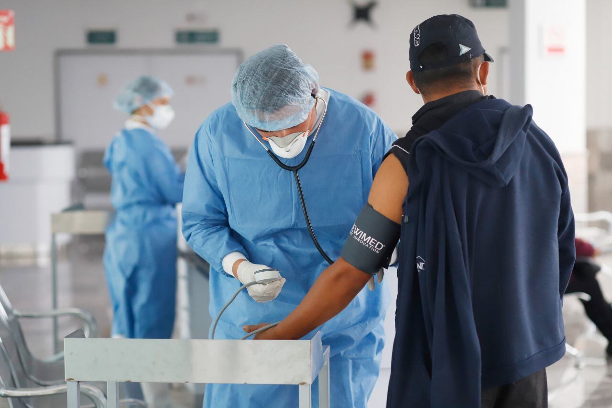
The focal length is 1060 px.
Q1. Does the blood pressure cuff at x=371, y=241 lie beyond 2 m of the camera?
A) Yes B) No
A1. A) Yes

Q2. Along the viewing direction, how far away is point x=435, y=237?
A) 0.70 m B) 1.35 m C) 2.61 m
A2. C) 2.61 m

Q3. Depth to the blue gown sleeve at x=205, y=205, please.
A) 2.22 m B) 3.32 m C) 1.49 m
A3. B) 3.32 m

Q4. the depth at the white latex glove at x=258, y=288?
A) 6.22 m B) 1.55 m C) 3.10 m D) 12.46 m
A4. C) 3.10 m

Q5. nearer the camera? the white n95 mask at x=289, y=144 or the black baseball cap at x=448, y=37
A) the white n95 mask B) the black baseball cap
A5. B) the black baseball cap

Q6. Estimate the camera's range to the black stethoscope at x=297, y=177.
A) 0.86 m B) 1.66 m C) 3.20 m D) 0.45 m
A6. C) 3.20 m

Q7. Do you think point x=414, y=341 or point x=264, y=157 is closer to the camera?
A) point x=264, y=157 B) point x=414, y=341
A7. B) point x=414, y=341

Q8. Is point x=266, y=303 more distant from the camera than 8 m?
A) No B) Yes
A8. A) No

